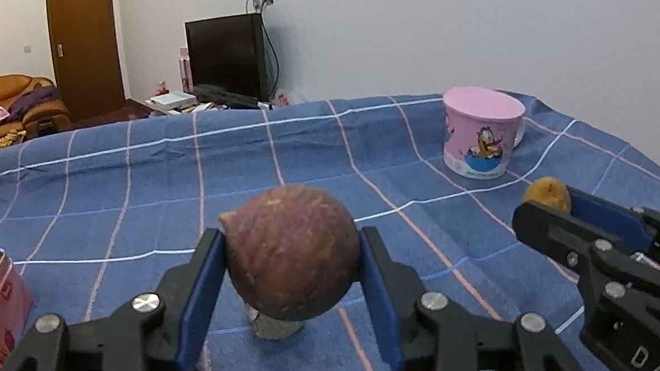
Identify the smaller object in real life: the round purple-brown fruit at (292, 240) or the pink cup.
round purple-brown fruit
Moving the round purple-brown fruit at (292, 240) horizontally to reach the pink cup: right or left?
right
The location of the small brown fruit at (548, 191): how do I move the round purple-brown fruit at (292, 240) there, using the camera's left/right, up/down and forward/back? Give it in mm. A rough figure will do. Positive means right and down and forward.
(110, -8, 19)
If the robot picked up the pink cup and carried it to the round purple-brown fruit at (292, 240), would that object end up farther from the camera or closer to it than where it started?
closer
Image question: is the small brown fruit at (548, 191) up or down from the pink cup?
down
